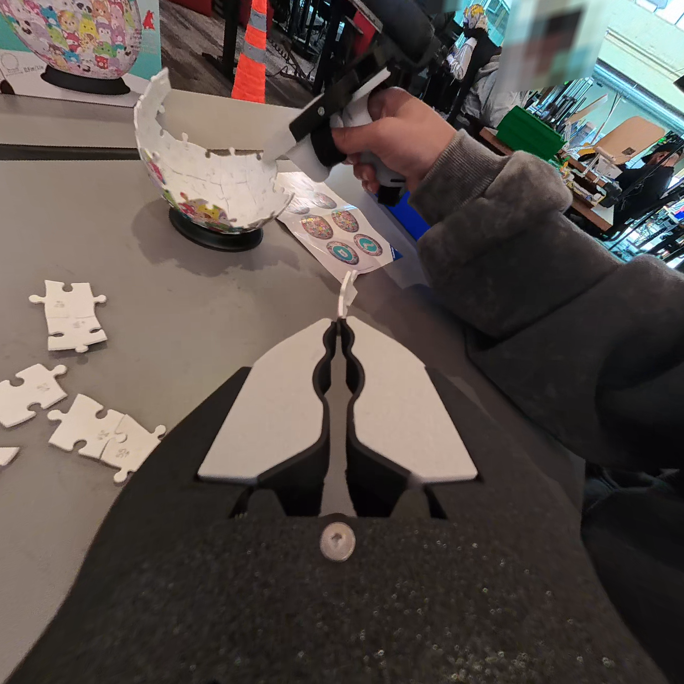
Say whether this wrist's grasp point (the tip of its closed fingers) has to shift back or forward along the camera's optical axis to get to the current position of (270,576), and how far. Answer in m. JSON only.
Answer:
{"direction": "back", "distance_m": 0.098}

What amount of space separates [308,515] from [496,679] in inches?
6.62

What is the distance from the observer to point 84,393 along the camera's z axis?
0.17 m

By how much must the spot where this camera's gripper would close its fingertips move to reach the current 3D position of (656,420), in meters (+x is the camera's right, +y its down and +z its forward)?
(0.274, 0.078, 0.106)

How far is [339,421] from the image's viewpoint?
231mm

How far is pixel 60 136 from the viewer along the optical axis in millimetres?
286

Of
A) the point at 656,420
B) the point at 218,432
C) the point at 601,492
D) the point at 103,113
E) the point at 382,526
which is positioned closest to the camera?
the point at 382,526

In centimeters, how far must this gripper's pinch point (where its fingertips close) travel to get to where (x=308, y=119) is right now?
22.2

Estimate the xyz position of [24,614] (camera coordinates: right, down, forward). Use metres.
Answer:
(-0.133, 0.114, 0.120)

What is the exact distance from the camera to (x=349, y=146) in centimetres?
27.0

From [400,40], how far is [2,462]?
1.249 feet

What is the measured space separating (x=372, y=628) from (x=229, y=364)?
204 mm

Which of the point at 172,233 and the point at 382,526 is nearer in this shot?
the point at 382,526

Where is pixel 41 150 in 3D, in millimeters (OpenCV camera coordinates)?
(-278, -177, 266)

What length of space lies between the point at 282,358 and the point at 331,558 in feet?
0.20

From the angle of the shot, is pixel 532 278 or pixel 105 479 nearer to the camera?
pixel 105 479

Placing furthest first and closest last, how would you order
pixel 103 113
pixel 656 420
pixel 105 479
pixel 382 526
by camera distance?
pixel 103 113 > pixel 656 420 > pixel 105 479 > pixel 382 526

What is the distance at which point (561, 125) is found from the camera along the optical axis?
2.16m

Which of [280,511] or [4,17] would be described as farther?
[4,17]

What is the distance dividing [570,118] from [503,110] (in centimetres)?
106.2

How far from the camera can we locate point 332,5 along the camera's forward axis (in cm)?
239.5

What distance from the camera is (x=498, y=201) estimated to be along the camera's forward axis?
0.802 ft

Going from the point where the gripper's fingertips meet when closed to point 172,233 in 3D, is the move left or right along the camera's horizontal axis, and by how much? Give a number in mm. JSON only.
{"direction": "left", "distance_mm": 160}

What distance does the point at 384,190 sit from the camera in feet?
1.01

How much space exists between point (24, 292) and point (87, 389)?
0.279 ft

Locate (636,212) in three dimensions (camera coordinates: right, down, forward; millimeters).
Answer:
(2652, -1168, 2581)

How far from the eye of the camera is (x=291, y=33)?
384.3 centimetres
